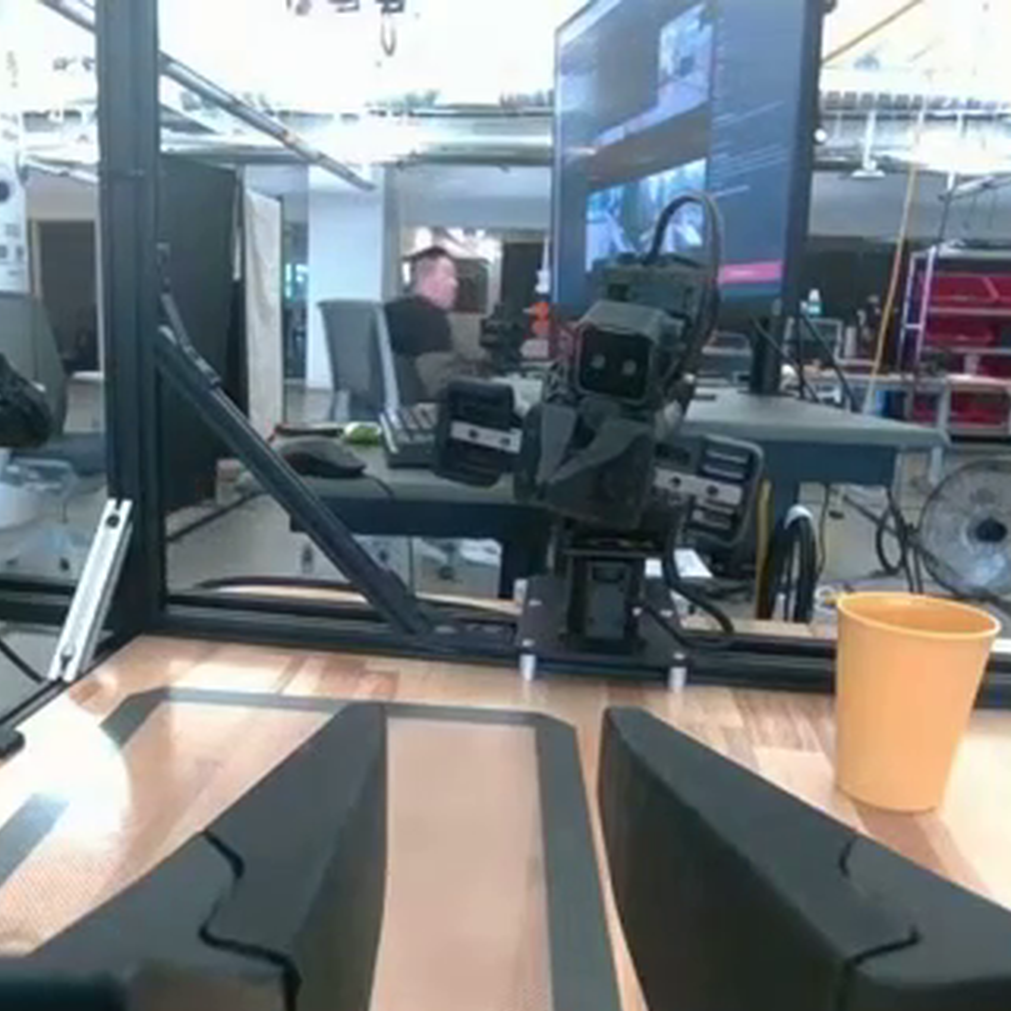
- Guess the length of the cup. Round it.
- The actual length of the cup is close to 12 cm.
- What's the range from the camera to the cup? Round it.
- The distance between the camera and the cup comes out to 53 cm.
